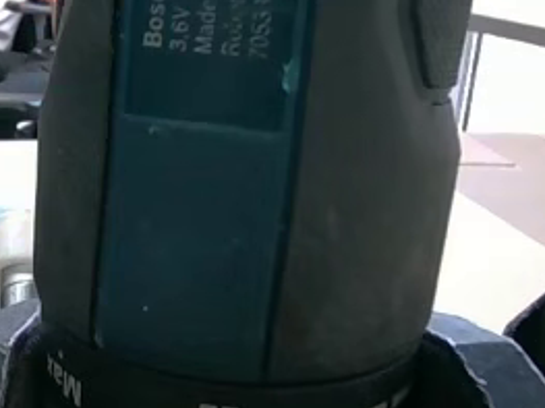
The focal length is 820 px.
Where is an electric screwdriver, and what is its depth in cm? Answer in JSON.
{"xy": [247, 143], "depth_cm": 6.2}
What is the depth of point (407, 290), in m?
0.069
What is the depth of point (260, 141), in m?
0.062
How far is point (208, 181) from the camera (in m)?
0.064
